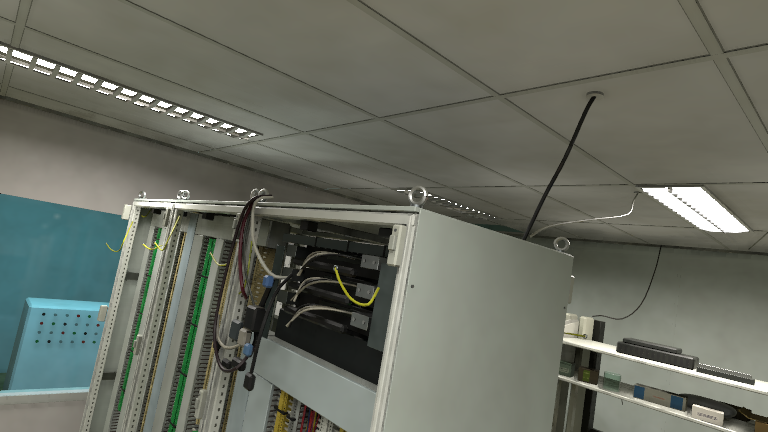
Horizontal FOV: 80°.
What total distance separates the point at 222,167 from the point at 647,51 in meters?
3.240

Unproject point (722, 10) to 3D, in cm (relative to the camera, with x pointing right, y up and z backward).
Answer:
(67.5, 41.0, -90.7)

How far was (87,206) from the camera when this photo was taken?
308.1 cm

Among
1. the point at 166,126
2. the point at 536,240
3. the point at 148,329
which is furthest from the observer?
the point at 536,240

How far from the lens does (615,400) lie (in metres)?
4.161

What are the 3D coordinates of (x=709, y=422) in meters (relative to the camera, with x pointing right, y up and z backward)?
(1.759, -1.116, -2.460)

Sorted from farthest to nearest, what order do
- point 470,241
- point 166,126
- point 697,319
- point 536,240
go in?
1. point 536,240
2. point 697,319
3. point 166,126
4. point 470,241

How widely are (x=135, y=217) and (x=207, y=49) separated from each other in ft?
5.172

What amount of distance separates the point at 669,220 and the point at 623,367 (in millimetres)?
1813

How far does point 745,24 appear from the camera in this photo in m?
0.937

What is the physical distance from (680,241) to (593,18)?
11.349ft

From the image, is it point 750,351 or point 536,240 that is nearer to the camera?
point 750,351

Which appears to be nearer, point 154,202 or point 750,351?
point 154,202

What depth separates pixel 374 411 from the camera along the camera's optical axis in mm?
956

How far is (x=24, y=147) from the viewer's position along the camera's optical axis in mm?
2848

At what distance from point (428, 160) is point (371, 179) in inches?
37.09

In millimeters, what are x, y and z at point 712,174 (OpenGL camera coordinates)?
(1386, 175, -1921)

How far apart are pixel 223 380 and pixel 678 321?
3.930 meters

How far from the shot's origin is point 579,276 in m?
4.627

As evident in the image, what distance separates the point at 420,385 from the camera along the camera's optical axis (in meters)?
1.004

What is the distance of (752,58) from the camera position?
1.050 m

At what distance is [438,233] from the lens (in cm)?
102.5

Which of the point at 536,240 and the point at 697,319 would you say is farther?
the point at 536,240
